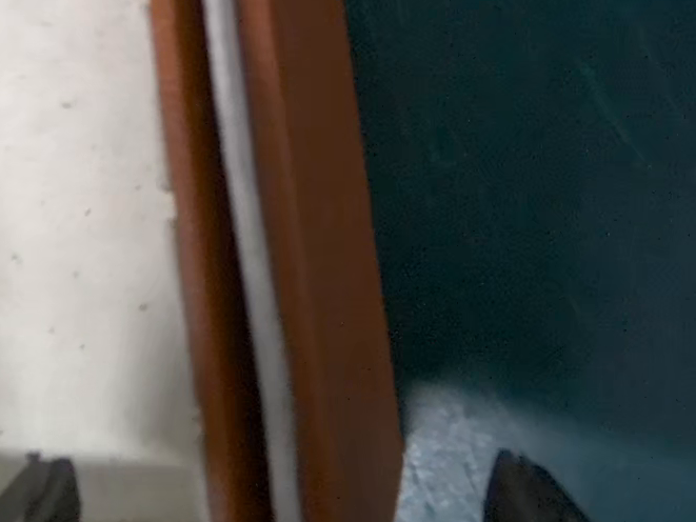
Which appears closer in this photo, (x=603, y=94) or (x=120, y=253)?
(x=120, y=253)

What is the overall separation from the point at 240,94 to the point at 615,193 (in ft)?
0.275

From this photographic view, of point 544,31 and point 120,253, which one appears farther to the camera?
point 544,31

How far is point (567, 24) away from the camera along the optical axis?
0.134 metres

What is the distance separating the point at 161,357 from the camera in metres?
0.111

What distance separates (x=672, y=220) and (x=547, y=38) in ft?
0.126

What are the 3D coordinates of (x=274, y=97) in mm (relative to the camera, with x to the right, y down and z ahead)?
(-9, -19, 86)

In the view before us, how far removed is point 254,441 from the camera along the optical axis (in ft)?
0.319

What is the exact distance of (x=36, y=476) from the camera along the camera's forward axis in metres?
0.097

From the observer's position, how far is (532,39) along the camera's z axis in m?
0.135

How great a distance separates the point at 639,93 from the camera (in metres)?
0.136

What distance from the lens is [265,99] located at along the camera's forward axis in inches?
3.39

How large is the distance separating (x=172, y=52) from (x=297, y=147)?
0.020 m

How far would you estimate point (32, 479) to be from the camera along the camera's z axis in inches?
3.81

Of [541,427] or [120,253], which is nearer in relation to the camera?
[120,253]

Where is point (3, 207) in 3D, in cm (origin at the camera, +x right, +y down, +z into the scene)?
(-5.6, -0.8, 11.1)

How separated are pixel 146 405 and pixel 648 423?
93mm

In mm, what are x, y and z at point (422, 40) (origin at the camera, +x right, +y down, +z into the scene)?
(15, -41, 137)

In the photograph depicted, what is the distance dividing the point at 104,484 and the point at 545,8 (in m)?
0.110

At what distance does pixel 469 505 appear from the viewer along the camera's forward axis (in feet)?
0.505
